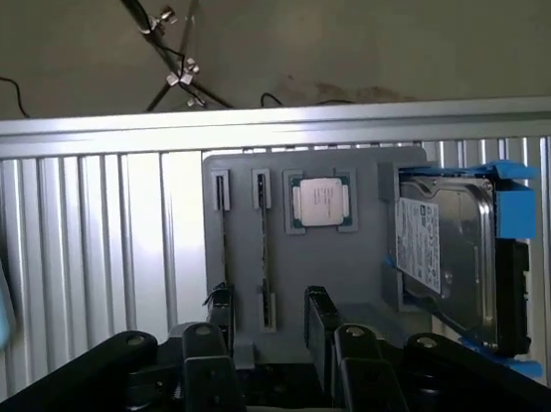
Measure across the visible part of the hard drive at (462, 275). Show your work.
Physical size: about 9.9 cm
Edges: (461, 177), (463, 336)
Apparent size = sqrt((463 - 461)^2 + (336 - 177)^2) = 159 px
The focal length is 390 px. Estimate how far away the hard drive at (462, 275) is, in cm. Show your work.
Distance = focal length * physical size / apparent size = 390 * 9.9 / 159 = 24.3 cm
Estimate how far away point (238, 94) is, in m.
1.21
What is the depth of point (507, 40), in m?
1.20
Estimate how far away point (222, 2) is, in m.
1.21
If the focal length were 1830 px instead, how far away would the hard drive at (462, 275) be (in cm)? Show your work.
Distance = focal length * physical size / apparent size = 1830 * 9.9 / 159 = 113.9 cm
